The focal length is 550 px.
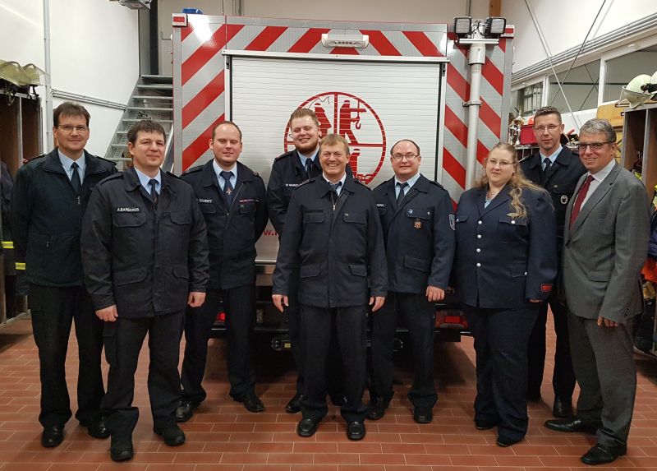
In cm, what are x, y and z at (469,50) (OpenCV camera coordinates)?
(93, -122, 365)

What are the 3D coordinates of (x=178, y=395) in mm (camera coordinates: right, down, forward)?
(-873, 933, 3225)

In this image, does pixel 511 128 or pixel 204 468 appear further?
pixel 511 128

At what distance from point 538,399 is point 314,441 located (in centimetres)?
168

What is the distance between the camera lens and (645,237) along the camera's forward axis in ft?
9.38

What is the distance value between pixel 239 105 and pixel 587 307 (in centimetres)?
244

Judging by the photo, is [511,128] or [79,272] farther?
[511,128]

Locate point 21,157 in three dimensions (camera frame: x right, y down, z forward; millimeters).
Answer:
(-2919, -742, 5266)

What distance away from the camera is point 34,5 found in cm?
692

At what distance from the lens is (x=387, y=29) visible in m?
3.62

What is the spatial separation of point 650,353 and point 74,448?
4.27m

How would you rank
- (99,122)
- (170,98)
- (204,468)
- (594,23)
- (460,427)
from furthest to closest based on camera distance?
(170,98), (99,122), (594,23), (460,427), (204,468)

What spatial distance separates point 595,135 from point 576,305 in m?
0.93

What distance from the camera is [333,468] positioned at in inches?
115

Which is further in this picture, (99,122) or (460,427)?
(99,122)

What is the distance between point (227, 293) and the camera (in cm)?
347

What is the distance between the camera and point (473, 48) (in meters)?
3.60

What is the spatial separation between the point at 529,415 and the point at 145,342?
360cm

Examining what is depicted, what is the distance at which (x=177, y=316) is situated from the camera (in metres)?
3.07

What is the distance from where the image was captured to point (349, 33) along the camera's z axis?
3.58 meters

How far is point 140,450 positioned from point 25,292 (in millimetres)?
1129

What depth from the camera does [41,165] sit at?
2.97m

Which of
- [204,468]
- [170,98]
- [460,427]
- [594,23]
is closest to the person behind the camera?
[204,468]
